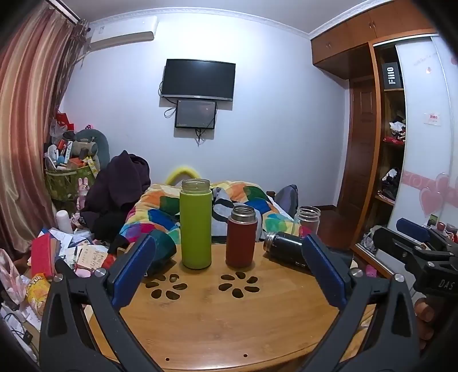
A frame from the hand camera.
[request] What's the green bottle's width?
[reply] 2.3 in
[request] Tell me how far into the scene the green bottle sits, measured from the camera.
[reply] 11.9 in
